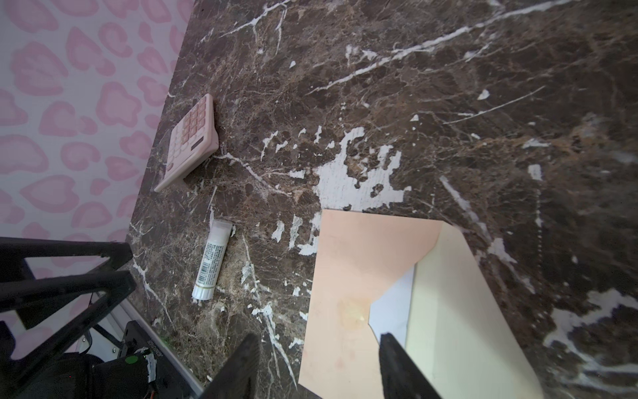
**To center the pink calculator on the gripper's axis, what sideways and vertical motion is required?
[A] 0.193 m right, 0.008 m up
[B] 0.193 m left, 0.008 m up**
[B] 0.193 m left, 0.008 m up

**How far left/right must the TCP travel to sit in line with the envelope seen at (395, 263)?
[A] 0.069 m right
[B] 0.069 m left**
[A] 0.069 m right

**How deep is the envelope seen at (395, 263) relative to the fingertips, in the gripper's pointing direction?
[A] 0.085 m
[B] 0.186 m**
[A] 0.085 m

